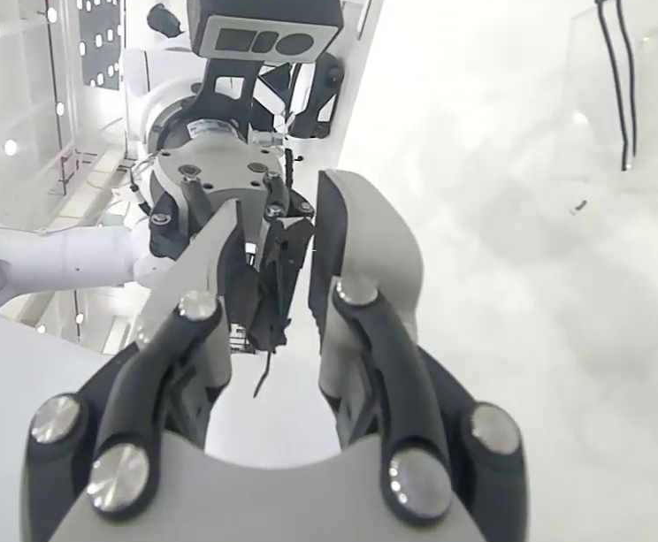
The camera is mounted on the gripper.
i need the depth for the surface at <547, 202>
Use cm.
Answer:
28.2 cm.
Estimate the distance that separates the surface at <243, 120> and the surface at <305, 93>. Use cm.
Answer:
287.2 cm.
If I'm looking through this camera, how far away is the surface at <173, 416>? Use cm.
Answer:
7.8 cm.
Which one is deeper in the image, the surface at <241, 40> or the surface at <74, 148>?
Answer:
The surface at <74, 148>.
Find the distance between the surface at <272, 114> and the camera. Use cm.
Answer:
27.0 cm.
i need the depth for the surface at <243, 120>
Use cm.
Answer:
24.5 cm.
